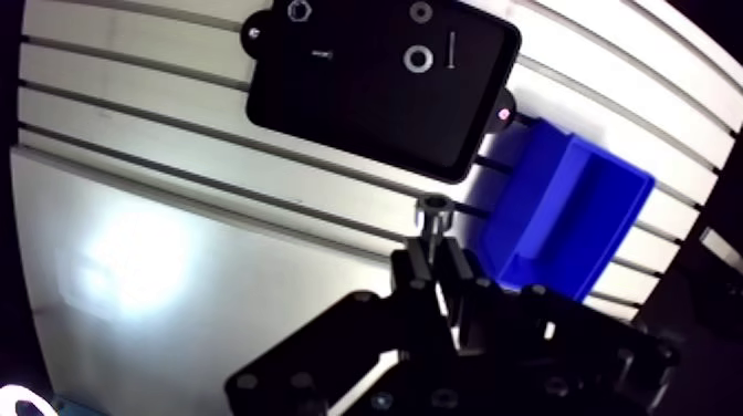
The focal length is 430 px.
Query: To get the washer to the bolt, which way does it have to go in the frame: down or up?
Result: down
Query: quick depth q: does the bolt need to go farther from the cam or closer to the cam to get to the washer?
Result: farther
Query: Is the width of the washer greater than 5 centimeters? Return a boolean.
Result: false
